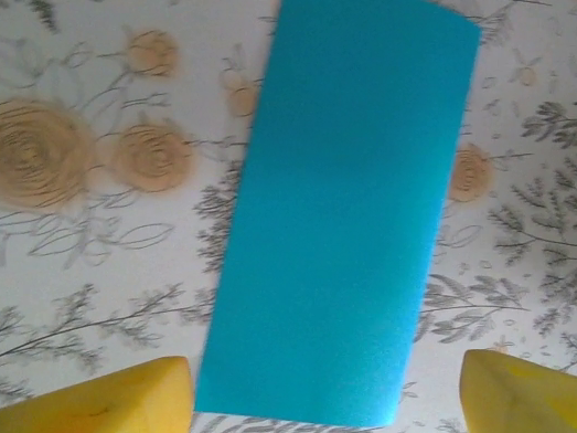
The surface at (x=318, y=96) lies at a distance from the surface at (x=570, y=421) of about 15 cm.
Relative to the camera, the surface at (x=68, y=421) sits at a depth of 8 cm.
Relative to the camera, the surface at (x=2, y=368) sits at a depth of 16 cm.
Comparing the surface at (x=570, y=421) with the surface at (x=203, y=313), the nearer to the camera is the surface at (x=570, y=421).
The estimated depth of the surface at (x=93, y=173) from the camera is 17 cm.
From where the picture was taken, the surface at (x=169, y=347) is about 18 cm away.
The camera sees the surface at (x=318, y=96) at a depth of 19 cm.
